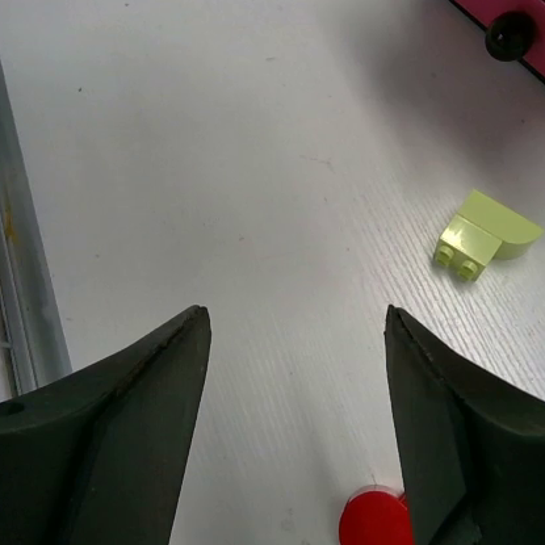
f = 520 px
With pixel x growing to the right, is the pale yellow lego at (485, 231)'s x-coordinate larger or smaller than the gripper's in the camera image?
Larger.
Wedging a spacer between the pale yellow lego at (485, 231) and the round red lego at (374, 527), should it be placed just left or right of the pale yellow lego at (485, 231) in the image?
Left.
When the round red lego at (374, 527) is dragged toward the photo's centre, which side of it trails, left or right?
Right.
